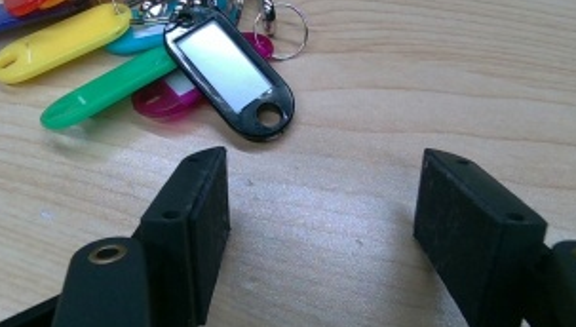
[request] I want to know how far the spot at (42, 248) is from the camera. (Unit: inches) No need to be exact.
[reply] 4
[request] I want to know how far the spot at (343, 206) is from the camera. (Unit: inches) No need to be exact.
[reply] 4
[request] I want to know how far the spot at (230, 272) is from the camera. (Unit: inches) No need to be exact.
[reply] 4
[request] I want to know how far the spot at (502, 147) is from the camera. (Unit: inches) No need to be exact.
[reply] 5
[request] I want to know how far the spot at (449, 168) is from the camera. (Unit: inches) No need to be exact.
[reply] 3
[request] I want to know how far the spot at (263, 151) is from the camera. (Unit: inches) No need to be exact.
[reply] 5
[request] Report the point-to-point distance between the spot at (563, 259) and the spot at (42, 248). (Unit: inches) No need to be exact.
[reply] 5
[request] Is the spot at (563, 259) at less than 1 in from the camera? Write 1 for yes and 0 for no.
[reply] 0
